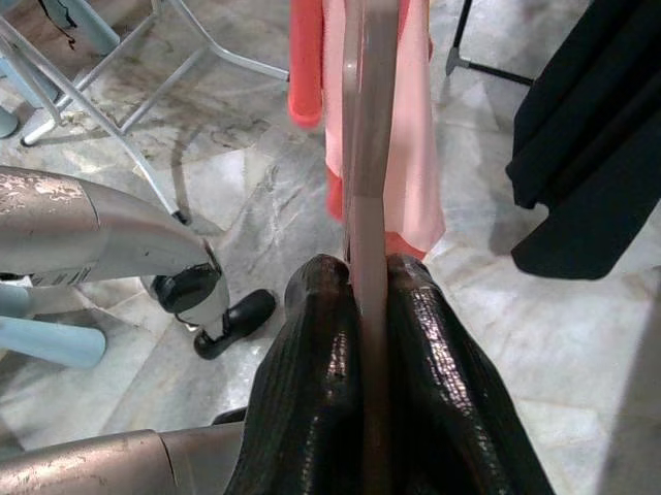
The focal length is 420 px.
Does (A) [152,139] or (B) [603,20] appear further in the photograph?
(A) [152,139]

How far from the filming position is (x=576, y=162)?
0.489 metres

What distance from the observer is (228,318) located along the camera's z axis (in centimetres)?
77.8

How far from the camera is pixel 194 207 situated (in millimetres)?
955

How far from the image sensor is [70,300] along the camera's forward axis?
36.08 inches

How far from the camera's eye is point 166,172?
3.304 ft

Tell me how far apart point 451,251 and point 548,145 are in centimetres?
32.6

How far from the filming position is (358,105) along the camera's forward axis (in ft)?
0.246

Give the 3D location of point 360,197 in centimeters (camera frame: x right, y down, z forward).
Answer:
(0.6, -0.9, 8.2)

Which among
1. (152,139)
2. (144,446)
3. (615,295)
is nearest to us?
(144,446)

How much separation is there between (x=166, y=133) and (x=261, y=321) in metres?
0.577

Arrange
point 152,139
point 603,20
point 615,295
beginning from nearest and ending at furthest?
point 603,20 → point 615,295 → point 152,139

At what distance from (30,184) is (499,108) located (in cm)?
91.7

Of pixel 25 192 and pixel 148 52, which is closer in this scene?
pixel 25 192

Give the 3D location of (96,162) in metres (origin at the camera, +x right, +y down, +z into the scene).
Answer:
(-0.603, -0.208, 1.058)

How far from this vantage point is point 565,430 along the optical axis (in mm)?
691

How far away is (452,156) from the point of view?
0.919m

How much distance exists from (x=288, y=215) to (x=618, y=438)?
71.8cm

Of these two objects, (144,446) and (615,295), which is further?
(615,295)

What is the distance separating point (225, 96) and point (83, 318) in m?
0.632

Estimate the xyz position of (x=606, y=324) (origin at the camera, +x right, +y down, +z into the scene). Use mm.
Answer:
(497, 146, 751)

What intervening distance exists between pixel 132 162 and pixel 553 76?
933mm

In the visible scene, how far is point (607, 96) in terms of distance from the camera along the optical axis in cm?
42.4
